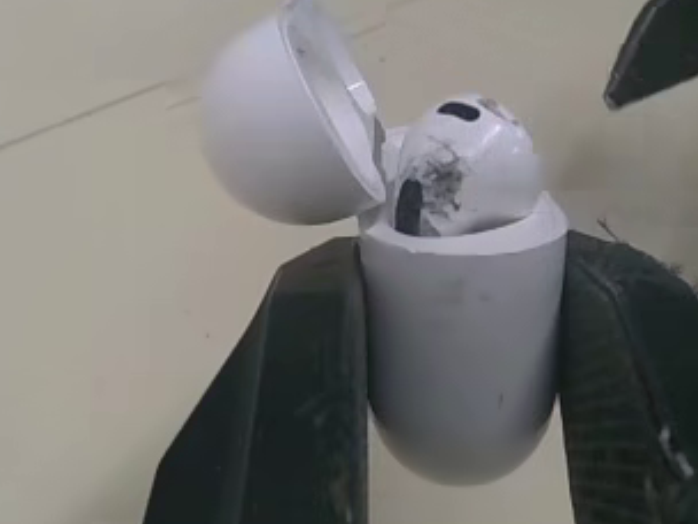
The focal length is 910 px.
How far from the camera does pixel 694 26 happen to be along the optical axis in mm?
238

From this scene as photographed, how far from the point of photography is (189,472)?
67mm

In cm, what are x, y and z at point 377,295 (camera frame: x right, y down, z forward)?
(0.3, 0.3, 8.5)

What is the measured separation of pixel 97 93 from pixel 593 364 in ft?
0.923

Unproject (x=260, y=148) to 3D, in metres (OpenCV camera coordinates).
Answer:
(-0.008, -0.011, 0.085)

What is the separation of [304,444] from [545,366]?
30 mm

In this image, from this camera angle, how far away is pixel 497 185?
81 millimetres

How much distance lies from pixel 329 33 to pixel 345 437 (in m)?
0.042

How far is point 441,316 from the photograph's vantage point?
0.267ft

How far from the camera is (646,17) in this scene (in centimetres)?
23.8

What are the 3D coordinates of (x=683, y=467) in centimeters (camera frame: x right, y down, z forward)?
(2.3, 1.4, 6.2)

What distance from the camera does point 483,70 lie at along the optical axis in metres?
0.399

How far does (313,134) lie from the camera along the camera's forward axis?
0.082 m

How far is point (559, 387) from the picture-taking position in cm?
9.0

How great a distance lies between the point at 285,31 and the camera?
3.31 inches

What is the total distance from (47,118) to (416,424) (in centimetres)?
25.1
